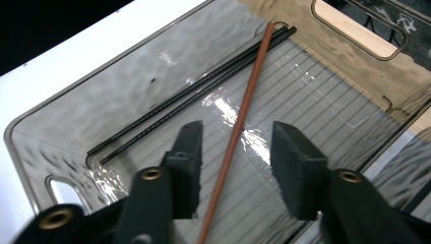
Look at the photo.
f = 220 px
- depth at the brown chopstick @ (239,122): 20.2 cm.
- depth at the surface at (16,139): 13.6 cm.
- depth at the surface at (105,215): 6.0 cm.
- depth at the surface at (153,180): 6.7 cm.
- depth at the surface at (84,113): 17.0 cm.
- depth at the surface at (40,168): 13.8 cm.
